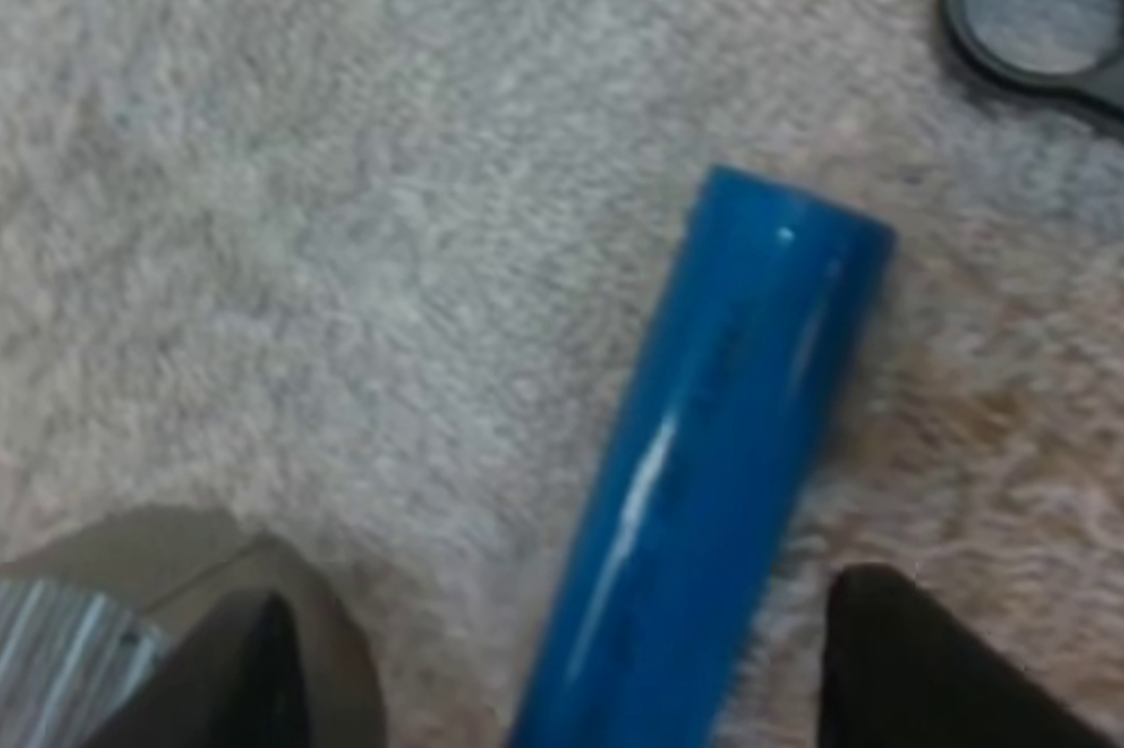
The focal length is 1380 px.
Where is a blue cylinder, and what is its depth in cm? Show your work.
Position in the image: (780, 268)
Endpoints: (601, 466), (783, 534)
Span in pixels = sqrt((783 - 601)**2 + (534 - 466)**2) = 194 px
Actual span ~ 1.8 cm
Depth = focal length * actual span / span in pixels = 1380 * 1.8 / 194 = 12.8 cm
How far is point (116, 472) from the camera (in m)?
0.16
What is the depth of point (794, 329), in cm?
12.2
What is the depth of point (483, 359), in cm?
14.4
